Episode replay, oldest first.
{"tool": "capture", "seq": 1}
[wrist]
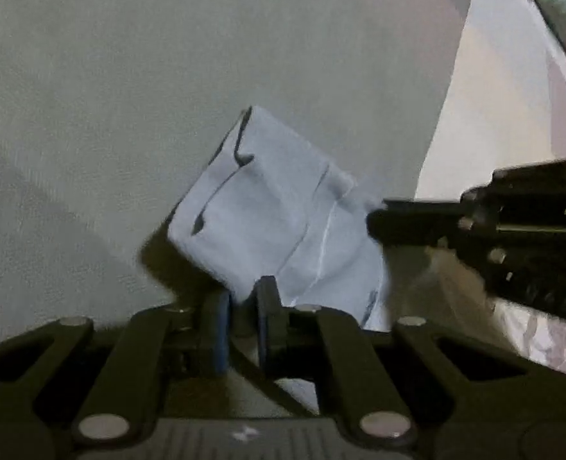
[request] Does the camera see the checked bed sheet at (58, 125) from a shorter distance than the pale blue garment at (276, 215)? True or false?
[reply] True.
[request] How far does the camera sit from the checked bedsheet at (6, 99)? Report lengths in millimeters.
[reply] That's 135 millimeters.
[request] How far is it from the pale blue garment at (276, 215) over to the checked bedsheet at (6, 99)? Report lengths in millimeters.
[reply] Just about 105 millimeters.
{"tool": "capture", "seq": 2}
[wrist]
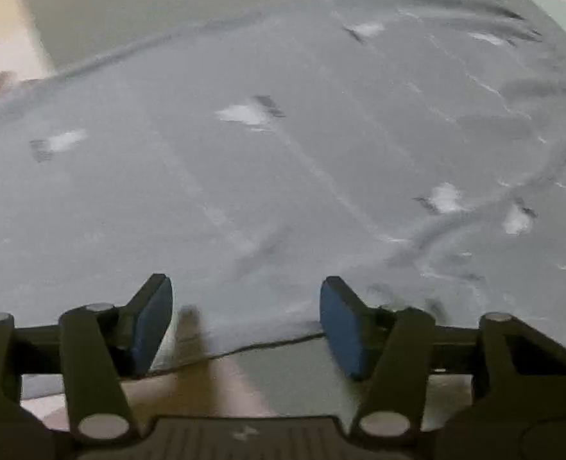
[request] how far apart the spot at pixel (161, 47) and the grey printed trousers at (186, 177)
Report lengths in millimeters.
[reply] My estimate is 99 millimeters.
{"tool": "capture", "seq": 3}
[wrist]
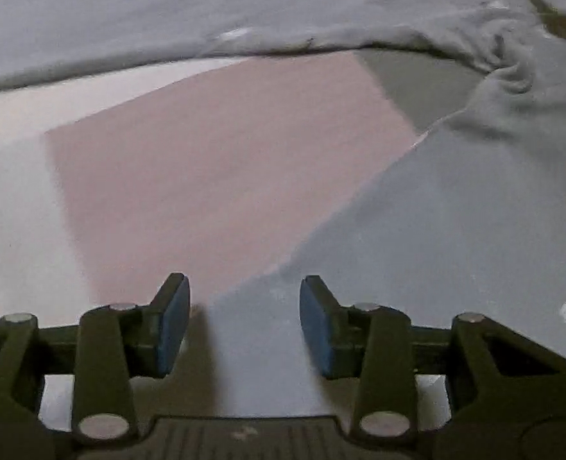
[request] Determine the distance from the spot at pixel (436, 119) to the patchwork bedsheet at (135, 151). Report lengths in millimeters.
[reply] About 155 millimeters apart.
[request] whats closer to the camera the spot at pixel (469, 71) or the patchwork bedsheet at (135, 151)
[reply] I'd say the patchwork bedsheet at (135, 151).
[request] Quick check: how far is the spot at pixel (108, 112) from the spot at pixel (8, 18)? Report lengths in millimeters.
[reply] They're about 105 millimeters apart.
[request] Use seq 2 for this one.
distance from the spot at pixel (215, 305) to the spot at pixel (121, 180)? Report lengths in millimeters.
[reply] I'd say 77 millimeters.
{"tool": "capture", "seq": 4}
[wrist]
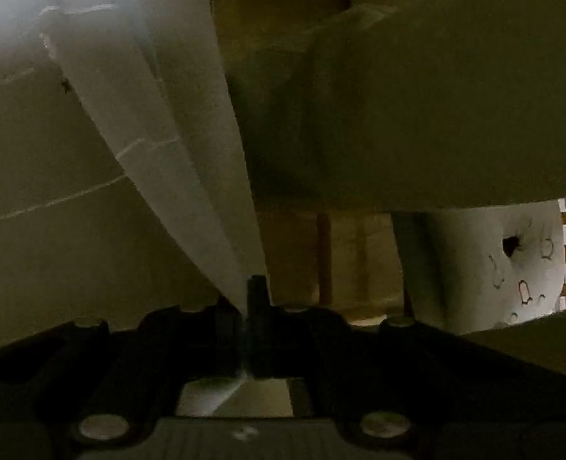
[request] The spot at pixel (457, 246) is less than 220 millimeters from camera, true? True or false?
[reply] False.
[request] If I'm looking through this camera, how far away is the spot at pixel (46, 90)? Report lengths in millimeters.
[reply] Around 136 millimeters.
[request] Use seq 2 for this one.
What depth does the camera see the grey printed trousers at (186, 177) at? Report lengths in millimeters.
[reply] Approximately 219 millimeters.
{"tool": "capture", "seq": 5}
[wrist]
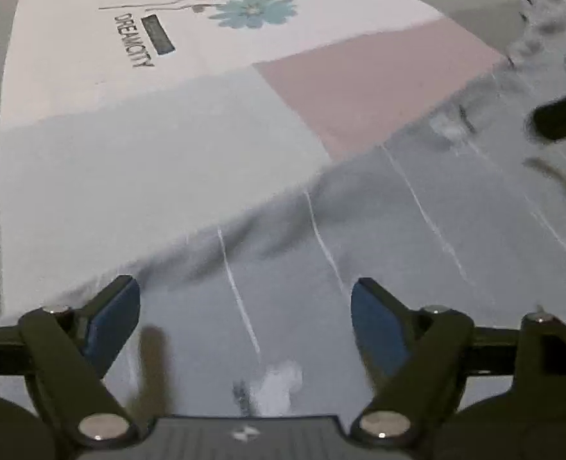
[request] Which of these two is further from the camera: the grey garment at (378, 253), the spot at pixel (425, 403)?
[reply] The grey garment at (378, 253) is farther.
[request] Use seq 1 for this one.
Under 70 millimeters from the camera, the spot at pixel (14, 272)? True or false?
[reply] False.
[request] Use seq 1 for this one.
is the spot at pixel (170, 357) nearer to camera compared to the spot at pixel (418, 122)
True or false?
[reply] True.
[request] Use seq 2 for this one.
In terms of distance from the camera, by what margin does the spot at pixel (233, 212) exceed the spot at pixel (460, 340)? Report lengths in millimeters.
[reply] The spot at pixel (233, 212) is farther by 118 millimeters.
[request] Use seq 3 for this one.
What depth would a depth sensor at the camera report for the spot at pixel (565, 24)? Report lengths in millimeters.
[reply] That's 294 millimeters.
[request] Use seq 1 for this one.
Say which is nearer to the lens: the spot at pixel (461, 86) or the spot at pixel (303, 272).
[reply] That's the spot at pixel (303, 272).
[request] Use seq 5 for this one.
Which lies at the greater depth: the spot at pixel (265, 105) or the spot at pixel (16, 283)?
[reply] The spot at pixel (265, 105) is deeper.
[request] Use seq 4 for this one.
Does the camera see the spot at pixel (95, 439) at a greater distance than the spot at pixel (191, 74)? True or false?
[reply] False.
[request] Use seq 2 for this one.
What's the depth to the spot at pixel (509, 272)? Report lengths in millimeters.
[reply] Approximately 204 millimeters.
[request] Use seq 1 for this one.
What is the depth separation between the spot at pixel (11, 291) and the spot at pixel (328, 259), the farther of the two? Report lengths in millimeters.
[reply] About 60 millimeters.
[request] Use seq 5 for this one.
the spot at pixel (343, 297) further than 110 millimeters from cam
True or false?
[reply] True.
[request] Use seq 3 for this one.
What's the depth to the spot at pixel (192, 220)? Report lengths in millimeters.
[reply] It's 204 millimeters away.
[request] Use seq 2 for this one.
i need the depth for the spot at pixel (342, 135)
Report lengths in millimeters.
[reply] Close to 239 millimeters.
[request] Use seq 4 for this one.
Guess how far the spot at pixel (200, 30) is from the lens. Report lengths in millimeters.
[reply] Roughly 182 millimeters from the viewpoint.
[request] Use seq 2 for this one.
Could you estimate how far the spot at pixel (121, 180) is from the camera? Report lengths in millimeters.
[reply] Its depth is about 215 millimeters.
